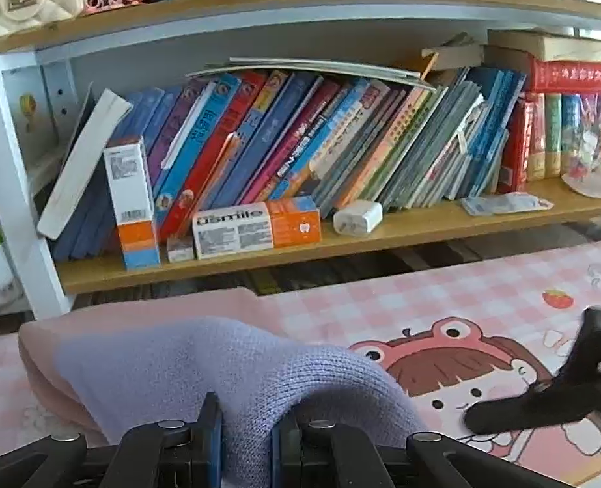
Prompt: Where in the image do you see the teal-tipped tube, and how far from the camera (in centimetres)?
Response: I don't see the teal-tipped tube anywhere in the frame.

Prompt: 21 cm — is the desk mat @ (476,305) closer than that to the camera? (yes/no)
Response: No.

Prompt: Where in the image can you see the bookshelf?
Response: (411,227)

